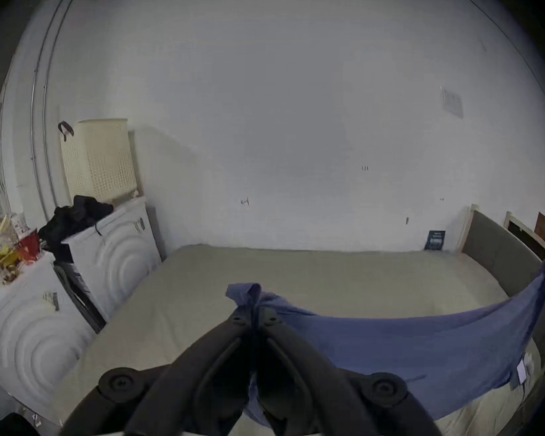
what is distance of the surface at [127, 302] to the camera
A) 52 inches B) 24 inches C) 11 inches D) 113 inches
B
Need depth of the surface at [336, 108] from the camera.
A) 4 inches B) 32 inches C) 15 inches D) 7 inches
B
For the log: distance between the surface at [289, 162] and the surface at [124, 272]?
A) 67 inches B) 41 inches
B
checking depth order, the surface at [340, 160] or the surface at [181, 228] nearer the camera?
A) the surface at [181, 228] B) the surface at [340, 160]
B
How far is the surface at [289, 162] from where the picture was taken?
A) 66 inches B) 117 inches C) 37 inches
C
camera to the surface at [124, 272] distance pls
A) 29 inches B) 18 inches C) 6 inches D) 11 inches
A
